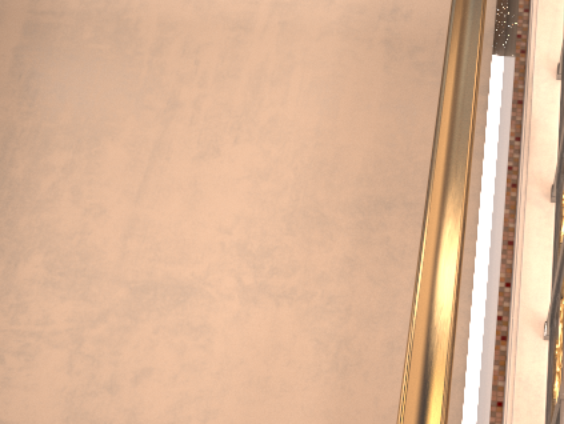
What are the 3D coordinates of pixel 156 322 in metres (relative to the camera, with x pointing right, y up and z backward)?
(-0.73, -0.64, -6.96)

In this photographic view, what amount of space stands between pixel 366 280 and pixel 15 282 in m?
2.07

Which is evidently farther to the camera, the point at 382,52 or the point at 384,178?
the point at 382,52

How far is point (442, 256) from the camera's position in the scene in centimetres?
291

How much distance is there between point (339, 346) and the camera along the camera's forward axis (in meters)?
6.74

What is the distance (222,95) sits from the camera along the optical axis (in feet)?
25.9

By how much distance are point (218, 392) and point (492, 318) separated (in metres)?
2.92

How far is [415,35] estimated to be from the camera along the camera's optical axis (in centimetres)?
805

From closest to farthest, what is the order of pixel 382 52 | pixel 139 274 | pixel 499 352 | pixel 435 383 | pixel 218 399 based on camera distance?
pixel 435 383 < pixel 499 352 < pixel 218 399 < pixel 139 274 < pixel 382 52

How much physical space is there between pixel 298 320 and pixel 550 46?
3.54 metres

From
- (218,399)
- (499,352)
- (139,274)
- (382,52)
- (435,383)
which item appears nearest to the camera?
(435,383)

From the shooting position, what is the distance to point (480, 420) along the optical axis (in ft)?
15.7

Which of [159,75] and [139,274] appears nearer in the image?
[139,274]

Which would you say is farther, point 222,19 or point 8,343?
point 222,19

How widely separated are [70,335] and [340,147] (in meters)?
2.04

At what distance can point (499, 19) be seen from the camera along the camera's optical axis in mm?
8066

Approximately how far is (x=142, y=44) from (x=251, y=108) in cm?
92

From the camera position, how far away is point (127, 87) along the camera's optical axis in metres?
8.00

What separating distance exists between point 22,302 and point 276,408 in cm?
168

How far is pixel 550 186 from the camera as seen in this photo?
10.8 feet

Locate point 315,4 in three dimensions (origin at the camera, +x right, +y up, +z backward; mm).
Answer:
(241, 1376, -8281)

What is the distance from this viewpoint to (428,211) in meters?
3.04

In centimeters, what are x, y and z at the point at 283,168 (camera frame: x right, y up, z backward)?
(1, 26, -751)
